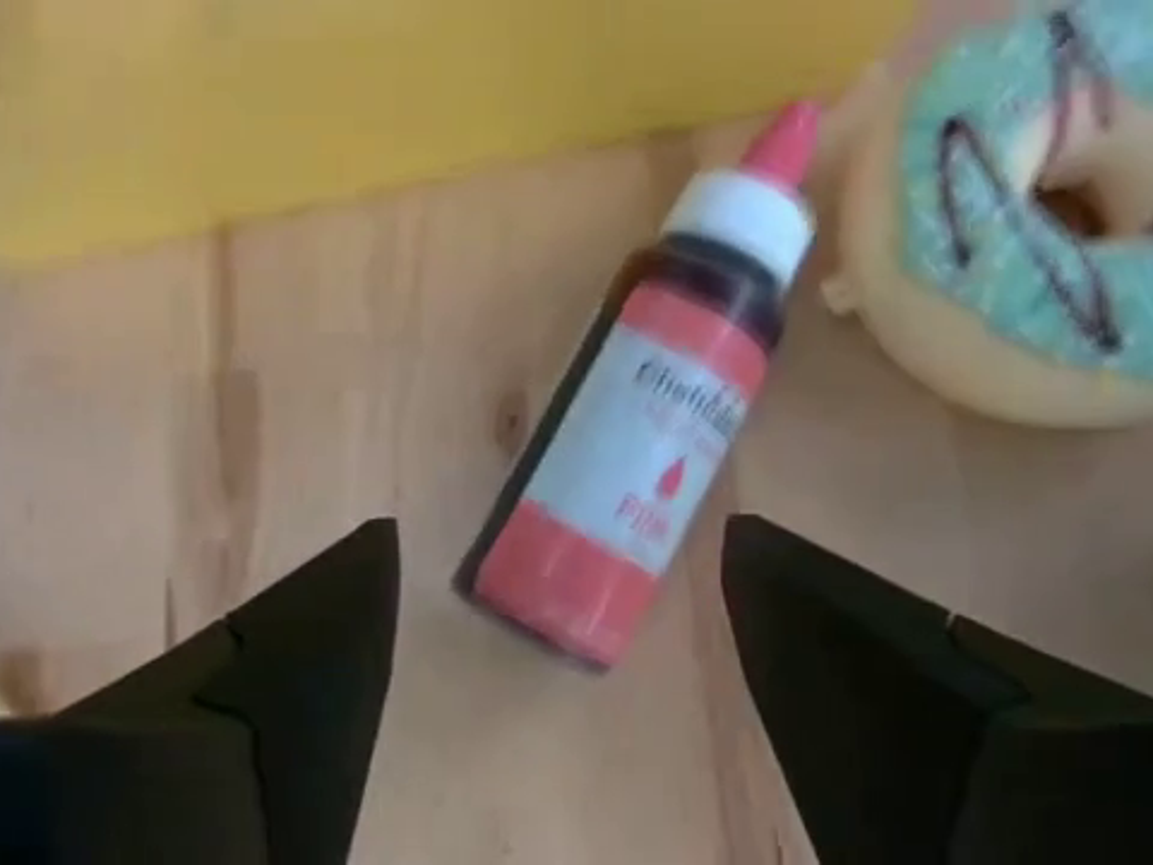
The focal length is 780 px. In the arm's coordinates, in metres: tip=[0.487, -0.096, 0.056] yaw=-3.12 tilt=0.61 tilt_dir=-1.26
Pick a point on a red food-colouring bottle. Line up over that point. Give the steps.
Red food-colouring bottle: pixel (642, 469)
Going straight down, the gripper lands at: (594, 564)
Gap right in the image ≈ 0.008 m
Gap up in the image ≈ 0.016 m
Image right, in the arm's axes = (cos(yaw), sin(yaw)) = (cos(-3.12), sin(-3.12)) = (-1.000, -0.022)
Image up, in the arm's axes = (-sin(yaw), cos(yaw)) = (0.022, -1.000)
Move = gap right × image right + gap up × image up = 0.008 × (-1.000, -0.022) + 0.016 × (0.022, -1.000) = (-0.008, -0.016) m
Goal = tip + move = (0.487, -0.096) + (-0.008, -0.016) = (0.479, -0.112) m
Length of the move = √((-0.008)² + (-0.016)²) = 0.018 m
Lined up before moving (within 0.02 m)? 0.018 < 0.02, so yes
